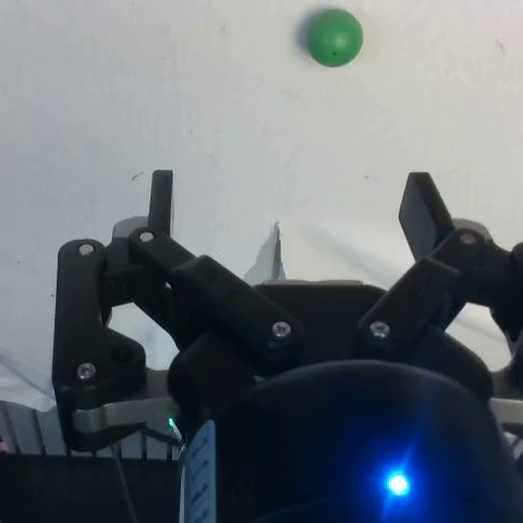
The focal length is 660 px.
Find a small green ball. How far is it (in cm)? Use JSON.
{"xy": [335, 33], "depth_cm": 51.2}
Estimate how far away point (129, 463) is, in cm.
107.1
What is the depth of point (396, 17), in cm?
53.7
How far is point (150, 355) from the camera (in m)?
0.86
